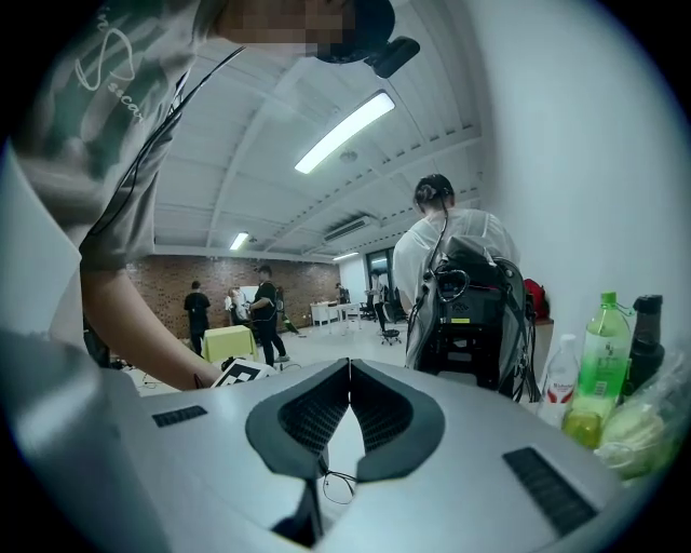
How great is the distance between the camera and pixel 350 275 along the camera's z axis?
4.95 meters

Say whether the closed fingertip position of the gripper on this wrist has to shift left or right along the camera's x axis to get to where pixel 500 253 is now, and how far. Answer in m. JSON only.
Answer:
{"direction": "right", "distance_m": 0.418}

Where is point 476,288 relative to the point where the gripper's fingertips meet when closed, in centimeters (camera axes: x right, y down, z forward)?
(34.8, -2.6, 26.2)

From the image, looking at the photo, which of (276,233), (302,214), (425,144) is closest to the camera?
(425,144)

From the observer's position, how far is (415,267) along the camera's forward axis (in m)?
0.53

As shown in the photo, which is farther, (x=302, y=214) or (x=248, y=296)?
(x=248, y=296)

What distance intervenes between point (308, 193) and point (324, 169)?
66.7 cm

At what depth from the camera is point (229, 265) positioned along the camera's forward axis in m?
3.94

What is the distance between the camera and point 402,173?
2342 mm

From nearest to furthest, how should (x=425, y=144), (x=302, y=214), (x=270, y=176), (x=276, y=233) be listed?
(x=425, y=144), (x=270, y=176), (x=302, y=214), (x=276, y=233)

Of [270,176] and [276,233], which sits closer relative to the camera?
[270,176]

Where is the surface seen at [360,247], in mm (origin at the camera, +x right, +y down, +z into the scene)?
(361, -907, 4767)

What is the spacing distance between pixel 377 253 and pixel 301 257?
2334mm

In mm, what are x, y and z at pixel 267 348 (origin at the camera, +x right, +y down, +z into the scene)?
(-1162, 1005, 2125)

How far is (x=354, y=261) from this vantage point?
192.35 inches

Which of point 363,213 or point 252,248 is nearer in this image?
point 363,213

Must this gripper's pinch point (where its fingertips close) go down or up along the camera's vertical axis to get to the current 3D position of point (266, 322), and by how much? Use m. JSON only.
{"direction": "down", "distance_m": 0.550}

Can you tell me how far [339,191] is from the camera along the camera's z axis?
8.858 ft

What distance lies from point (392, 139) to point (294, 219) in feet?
8.45

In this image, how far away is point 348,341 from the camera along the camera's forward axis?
3418 millimetres

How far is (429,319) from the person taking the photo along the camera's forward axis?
1.443 feet

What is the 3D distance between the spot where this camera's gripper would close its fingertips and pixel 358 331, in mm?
4282

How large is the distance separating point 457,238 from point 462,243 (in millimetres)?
23

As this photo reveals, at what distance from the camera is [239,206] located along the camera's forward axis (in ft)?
8.38

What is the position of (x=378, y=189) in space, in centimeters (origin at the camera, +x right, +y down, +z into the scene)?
(56.0, -163.4, 276.5)

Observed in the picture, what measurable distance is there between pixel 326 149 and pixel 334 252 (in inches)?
142.85

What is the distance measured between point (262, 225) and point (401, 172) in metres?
3.05
